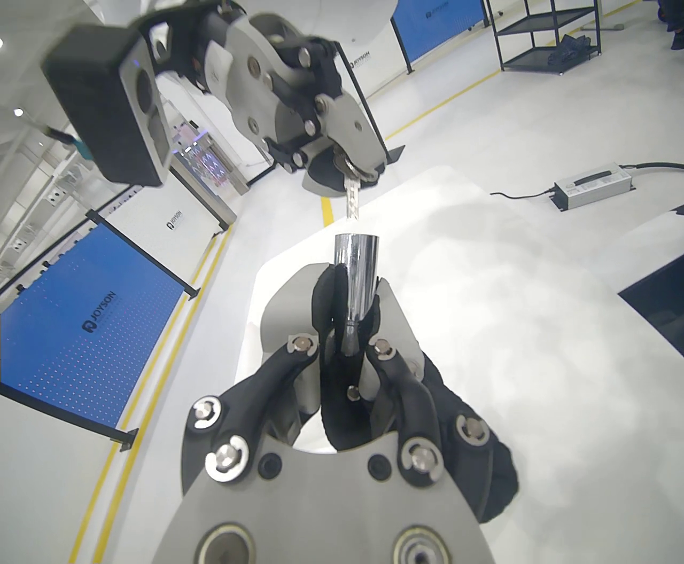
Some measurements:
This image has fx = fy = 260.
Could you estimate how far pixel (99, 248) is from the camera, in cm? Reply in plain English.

Pixel (99, 248) lies at roughly 205.2 centimeters from the camera.

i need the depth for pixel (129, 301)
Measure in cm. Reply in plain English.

In camera coordinates, pixel (129, 301) has a depth of 212.9 centimeters.

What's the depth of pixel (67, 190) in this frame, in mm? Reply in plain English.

Pixel (67, 190) appears at a camera distance of 4327 millimeters.

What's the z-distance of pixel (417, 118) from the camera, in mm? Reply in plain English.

The camera sees pixel (417, 118) at a depth of 2687 millimeters.

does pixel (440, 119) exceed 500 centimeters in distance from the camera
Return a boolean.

false

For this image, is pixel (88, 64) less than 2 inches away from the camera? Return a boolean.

false

